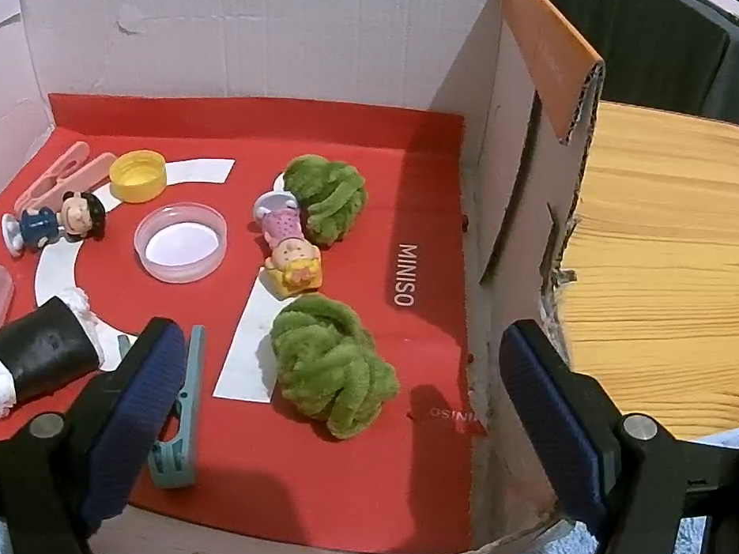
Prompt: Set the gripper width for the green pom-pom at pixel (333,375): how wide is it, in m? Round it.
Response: About 0.03 m.

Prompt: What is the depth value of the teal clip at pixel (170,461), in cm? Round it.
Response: About 12 cm.

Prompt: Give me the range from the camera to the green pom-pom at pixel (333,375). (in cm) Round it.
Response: About 12 cm.

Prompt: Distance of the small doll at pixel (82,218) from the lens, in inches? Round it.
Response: About 8 in.

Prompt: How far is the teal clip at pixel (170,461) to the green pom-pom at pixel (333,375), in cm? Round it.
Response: About 5 cm.

